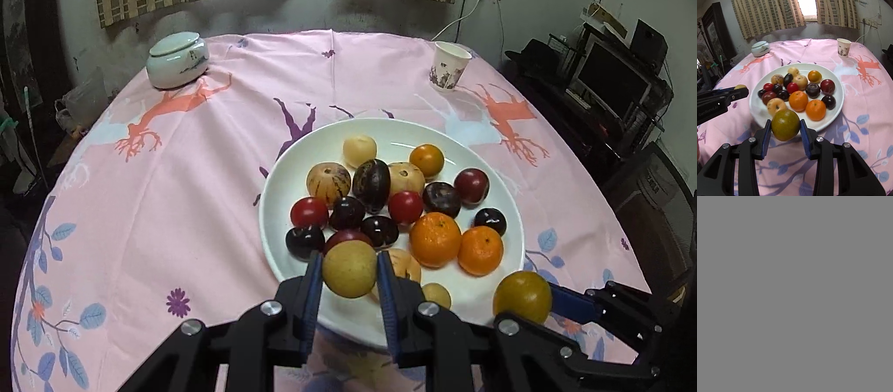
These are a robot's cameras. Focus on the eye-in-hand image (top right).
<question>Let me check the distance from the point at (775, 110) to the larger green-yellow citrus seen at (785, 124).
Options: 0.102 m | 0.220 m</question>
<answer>0.102 m</answer>
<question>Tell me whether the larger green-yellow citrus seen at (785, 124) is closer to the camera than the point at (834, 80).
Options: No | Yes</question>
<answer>Yes</answer>
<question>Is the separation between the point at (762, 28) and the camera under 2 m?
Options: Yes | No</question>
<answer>Yes</answer>
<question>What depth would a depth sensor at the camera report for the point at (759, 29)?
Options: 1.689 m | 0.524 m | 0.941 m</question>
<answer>0.941 m</answer>
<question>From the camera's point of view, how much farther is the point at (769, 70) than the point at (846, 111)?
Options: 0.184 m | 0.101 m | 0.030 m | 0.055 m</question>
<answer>0.184 m</answer>
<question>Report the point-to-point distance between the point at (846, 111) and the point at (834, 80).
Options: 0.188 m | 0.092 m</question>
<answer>0.092 m</answer>
